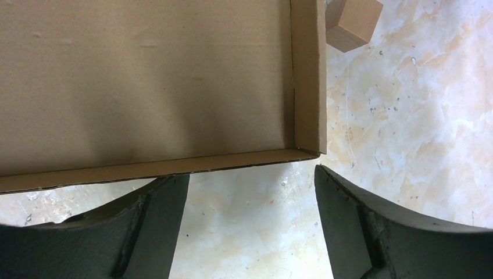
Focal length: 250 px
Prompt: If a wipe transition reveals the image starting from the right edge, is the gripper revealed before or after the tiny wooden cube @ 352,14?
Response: After

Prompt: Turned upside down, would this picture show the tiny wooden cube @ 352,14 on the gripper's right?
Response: No

